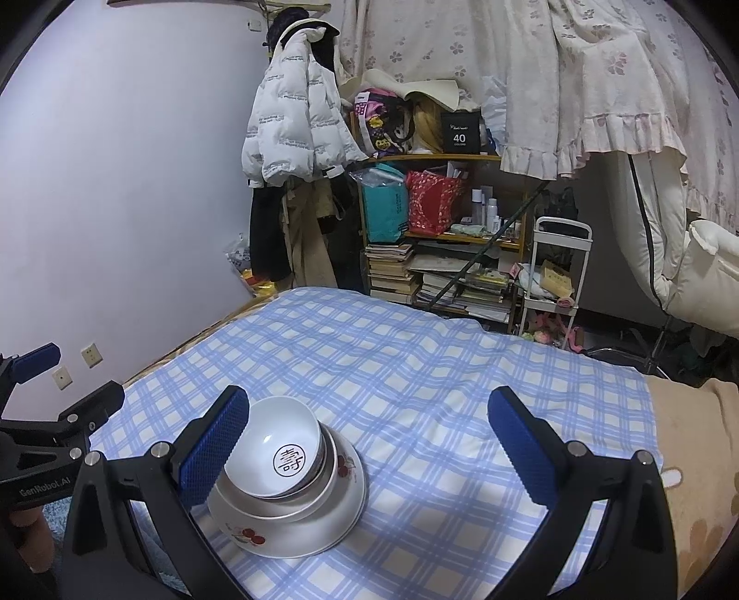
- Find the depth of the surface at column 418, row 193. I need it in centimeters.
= 104.4
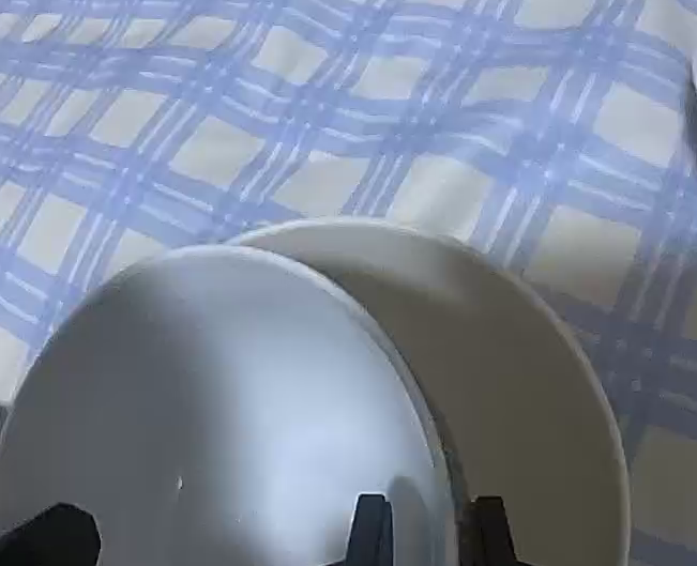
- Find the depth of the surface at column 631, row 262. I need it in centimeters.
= 18.6
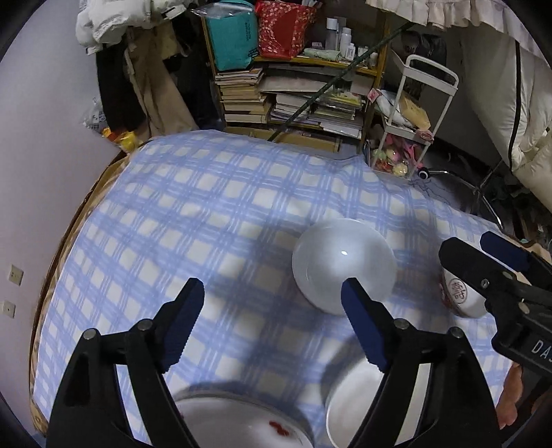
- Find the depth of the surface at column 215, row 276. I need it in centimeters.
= 24.7
